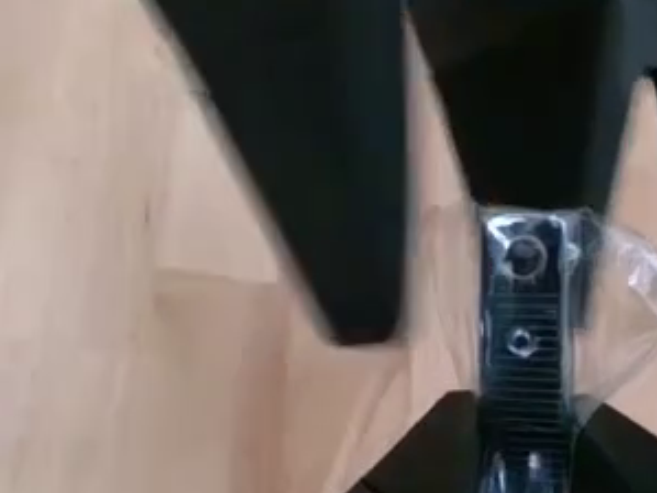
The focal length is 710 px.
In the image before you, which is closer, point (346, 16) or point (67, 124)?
point (346, 16)

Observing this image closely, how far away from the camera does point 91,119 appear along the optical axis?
278mm

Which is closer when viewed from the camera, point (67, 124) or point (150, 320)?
point (150, 320)

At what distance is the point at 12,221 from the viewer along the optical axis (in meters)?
0.25

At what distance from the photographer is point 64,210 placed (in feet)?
0.85

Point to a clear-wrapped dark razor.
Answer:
(519, 377)

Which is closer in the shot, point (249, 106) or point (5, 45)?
point (249, 106)

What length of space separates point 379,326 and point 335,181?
0.054ft

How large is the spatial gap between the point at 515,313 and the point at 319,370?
160mm

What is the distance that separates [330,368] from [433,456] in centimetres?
17.6

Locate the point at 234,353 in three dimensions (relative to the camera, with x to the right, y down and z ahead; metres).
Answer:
(-0.031, 0.036, 0.248)

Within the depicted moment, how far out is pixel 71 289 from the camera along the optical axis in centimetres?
24.6

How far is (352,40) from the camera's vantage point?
75mm

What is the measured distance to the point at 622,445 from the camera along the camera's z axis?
7.9 centimetres

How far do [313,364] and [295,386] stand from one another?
0.41 inches

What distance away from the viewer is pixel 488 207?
113 millimetres

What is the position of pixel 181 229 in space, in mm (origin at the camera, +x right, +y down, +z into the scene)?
(-50, -5, 266)

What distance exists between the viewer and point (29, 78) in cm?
28.0
